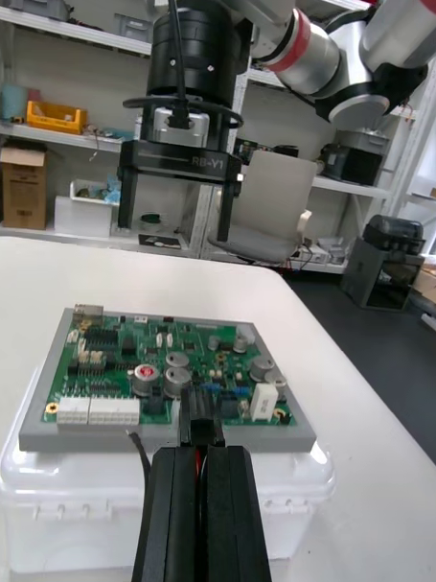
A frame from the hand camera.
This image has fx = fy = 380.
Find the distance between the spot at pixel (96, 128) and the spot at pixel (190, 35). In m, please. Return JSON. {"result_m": 2.56}
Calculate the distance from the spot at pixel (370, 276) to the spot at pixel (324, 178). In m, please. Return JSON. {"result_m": 0.82}
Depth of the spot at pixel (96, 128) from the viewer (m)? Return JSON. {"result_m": 2.57}
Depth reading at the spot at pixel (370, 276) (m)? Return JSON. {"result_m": 2.84}
